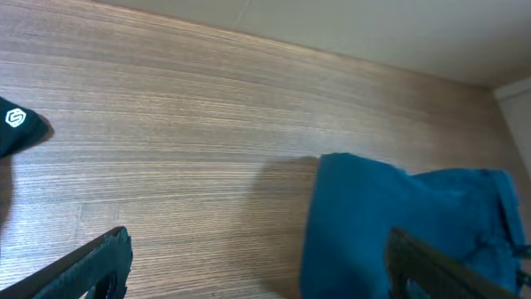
Can you confirm the dark fabric near [12, 128] lies to the right of the end effector?
A) Yes
B) No
B) No
How far to go forward till I'm level with the dark fabric near [12, 128]?
A) 11 cm
B) 20 cm
B) 20 cm
